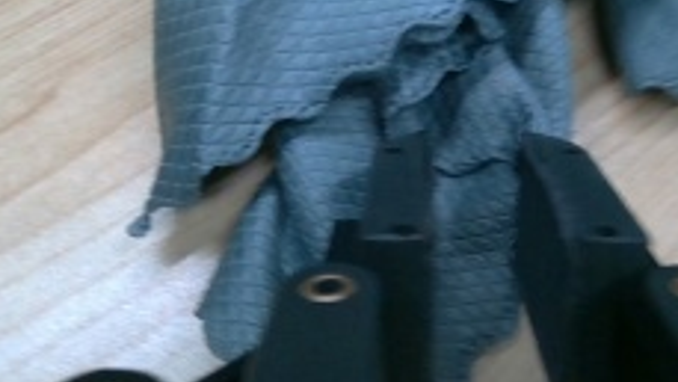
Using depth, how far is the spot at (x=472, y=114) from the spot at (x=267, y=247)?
roughly 3.9 centimeters
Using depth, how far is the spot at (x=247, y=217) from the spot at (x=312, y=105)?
roughly 2.0 centimeters
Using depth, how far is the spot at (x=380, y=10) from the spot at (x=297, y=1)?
roughly 1.3 centimeters
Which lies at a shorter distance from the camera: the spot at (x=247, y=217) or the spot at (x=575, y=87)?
the spot at (x=247, y=217)
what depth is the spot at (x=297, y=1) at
roughly 9.7 centimeters
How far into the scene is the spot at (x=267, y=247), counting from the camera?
roughly 10.0 centimeters
